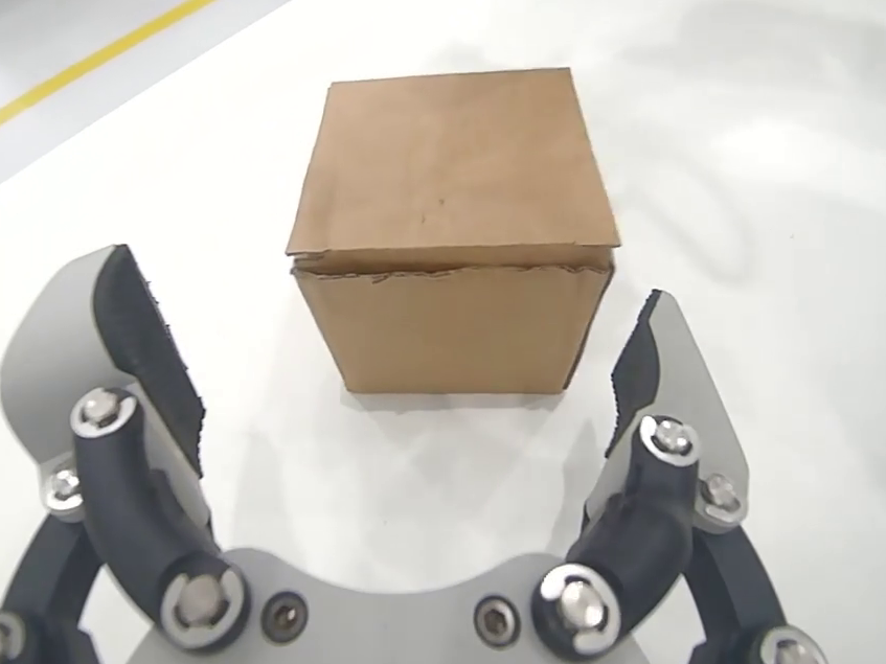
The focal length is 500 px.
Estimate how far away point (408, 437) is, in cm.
17.9
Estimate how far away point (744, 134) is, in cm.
24.6
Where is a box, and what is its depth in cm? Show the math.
Location: (451, 246)
Edges: (287, 245), (615, 227)
Size in pixels = √((615 - 287)² + (245 - 227)²) = 328 px
Actual size ≈ 8.0 cm
Distance = focal length · actual size / size in pixels = 500 · 8.0 / 328 = 12.2 cm
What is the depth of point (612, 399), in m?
0.178
